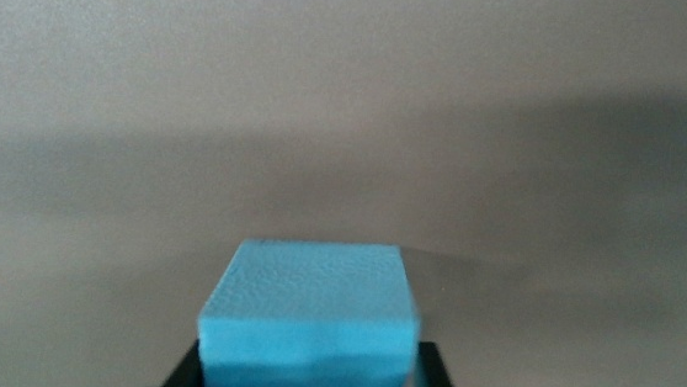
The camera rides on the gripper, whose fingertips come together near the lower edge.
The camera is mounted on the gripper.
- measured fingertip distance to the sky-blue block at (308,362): 4.5 cm
